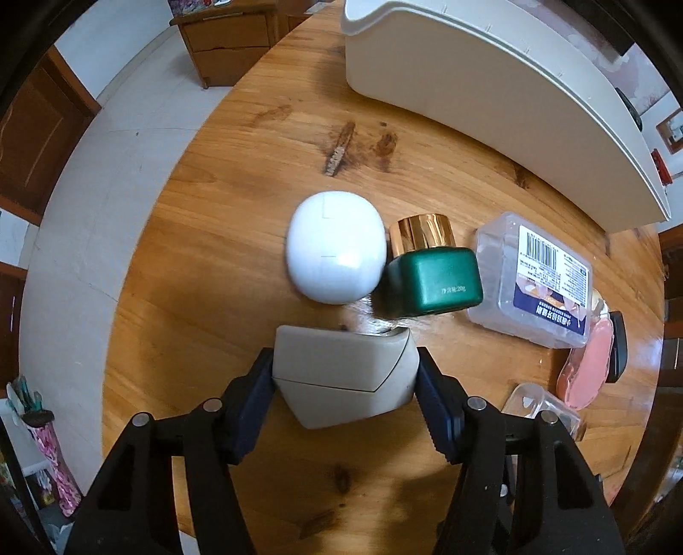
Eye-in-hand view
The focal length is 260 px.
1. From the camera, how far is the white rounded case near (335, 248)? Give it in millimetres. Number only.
105
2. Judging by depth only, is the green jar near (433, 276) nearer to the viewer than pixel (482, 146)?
yep
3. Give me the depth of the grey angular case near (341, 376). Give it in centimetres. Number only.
9.5
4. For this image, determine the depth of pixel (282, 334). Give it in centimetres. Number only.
10.0
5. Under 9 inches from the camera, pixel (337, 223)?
yep
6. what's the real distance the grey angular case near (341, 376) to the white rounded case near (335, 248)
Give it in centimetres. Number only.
5.0
